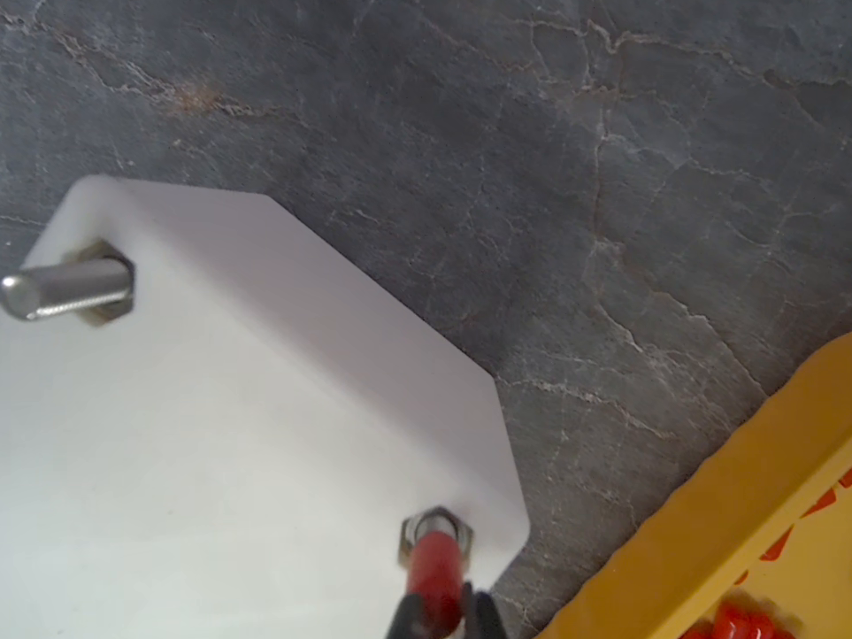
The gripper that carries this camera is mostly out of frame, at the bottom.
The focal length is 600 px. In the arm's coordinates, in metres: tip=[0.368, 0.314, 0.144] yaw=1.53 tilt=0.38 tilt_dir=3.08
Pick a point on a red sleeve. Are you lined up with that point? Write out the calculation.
Red sleeve: pixel (430, 571)
Going straight down, the gripper lands at: (443, 565)
Gap right in the picture ≈ -0.002 m
Gap up in the picture ≈ 0.007 m
Picture right, in the arm's axes = (cos(yaw), sin(yaw)) = (cos(1.53), sin(1.53)) = (0.041, 0.999)
Picture up, in the arm's axes = (-sin(yaw), cos(yaw)) = (-0.999, 0.041)
Move = gap right * picture right + gap up * picture up = -0.002 * (0.041, 0.999) + 0.007 * (-0.999, 0.041) = (-0.007, -0.002) m
New position = tip + move = (0.368, 0.314) + (-0.007, -0.002) = (0.361, 0.312) m
Length of the move = sqrt((-0.007)^2 + (-0.002)^2) = 0.007 m
Lined up (within 0.02 m)? 0.007 < 0.02, so yes
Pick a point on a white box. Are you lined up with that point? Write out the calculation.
White box: pixel (156, 515)
Going straight down, the gripper lands at: (443, 565)
Gap right in the picture ≈ -0.056 m
Gap up in the picture ≈ 0.009 m
Picture right, in the arm's axes = (cos(yaw), sin(yaw)) = (cos(1.53), sin(1.53)) = (0.041, 0.999)
Picture up, in the arm's axes = (-sin(yaw), cos(yaw)) = (-0.999, 0.041)
Move = gap right * picture right + gap up * picture up = -0.056 * (0.041, 0.999) + 0.009 * (-0.999, 0.041) = (-0.011, -0.056) m
New position = tip + move = (0.368, 0.314) + (-0.011, -0.056) = (0.357, 0.258) m
Length of the move = sqrt((-0.011)^2 + (-0.056)^2) = 0.057 m
Lined up (within 0.02 m)? 0.057 >= 0.02, so no
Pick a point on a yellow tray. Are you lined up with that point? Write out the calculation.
Yellow tray: pixel (734, 494)
Going straight down, the gripper lands at: (443, 565)
Gap right in the picture ≈ 0.093 m
Gap up in the picture ≈ -0.015 m (measured in the arm's xy plane; from this camera angle, the point appears above the landing spot)
Picture right, in the arm's axes = (cos(yaw), sin(yaw)) = (cos(1.53), sin(1.53)) = (0.041, 0.999)
Picture up, in the arm's axes = (-sin(yaw), cos(yaw)) = (-0.999, 0.041)
Move = gap right * picture right + gap up * picture up = 0.093 * (0.041, 0.999) + (-0.015) * (-0.999, 0.041) = (0.019, 0.092) m
New position = tip + move = (0.368, 0.314) + (0.019, 0.092) = (0.387, 0.406) m
Length of the move = sqrt(0.019^2 + 0.092^2) = 0.094 m
Lined up (within 0.02 m)? 0.094 >= 0.02, so no
